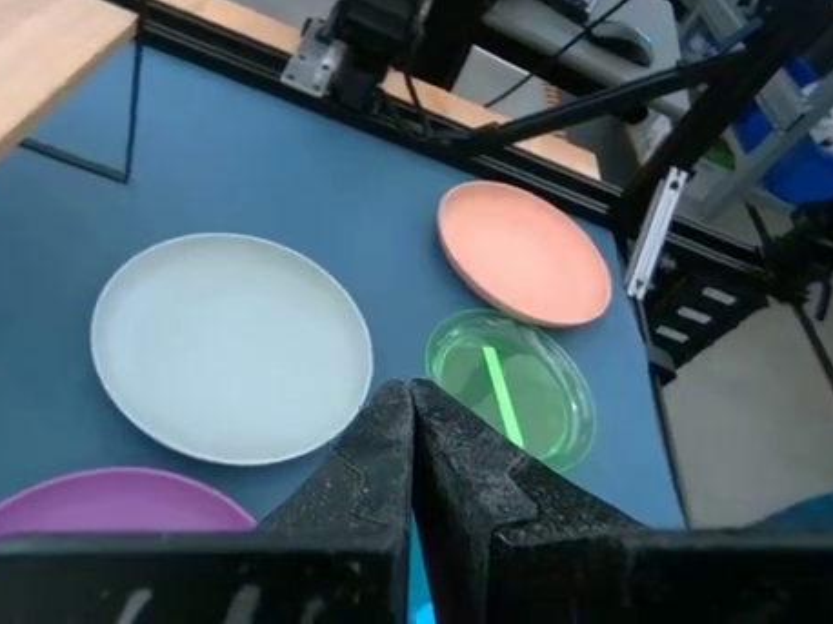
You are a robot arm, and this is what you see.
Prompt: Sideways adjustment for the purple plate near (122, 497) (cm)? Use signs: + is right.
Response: -14.3

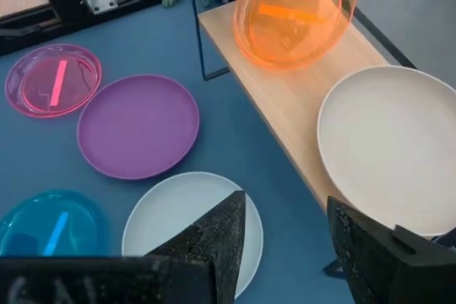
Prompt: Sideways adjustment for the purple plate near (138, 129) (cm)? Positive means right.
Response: -21.2

